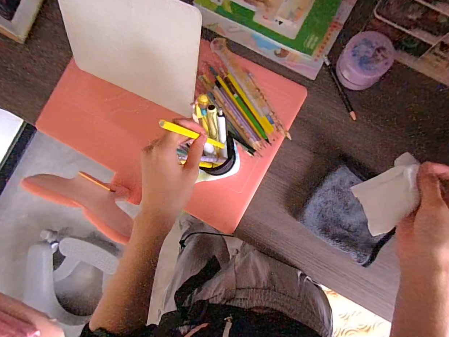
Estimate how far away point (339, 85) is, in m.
0.49
